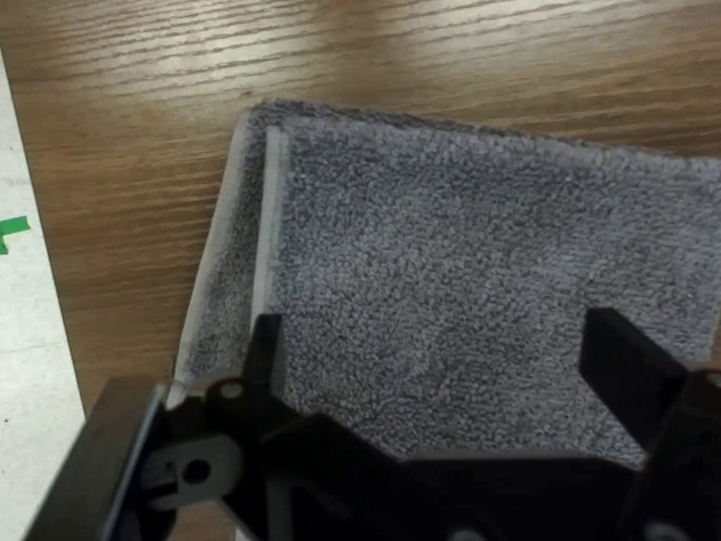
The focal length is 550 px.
From this vantage point, how far off is the brown wood-grain tabletop seen at (110, 188)? Answer in cm. Reply in plain English. Answer "none" if you can't see it. 22.4 cm.
